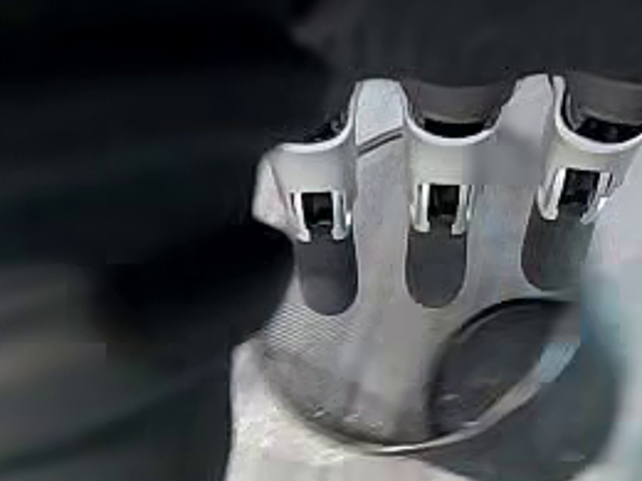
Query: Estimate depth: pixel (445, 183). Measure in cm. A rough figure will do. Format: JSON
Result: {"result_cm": 13}
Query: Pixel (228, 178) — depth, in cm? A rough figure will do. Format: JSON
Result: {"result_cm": 6}
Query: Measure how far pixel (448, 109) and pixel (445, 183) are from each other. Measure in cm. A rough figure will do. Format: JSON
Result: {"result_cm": 2}
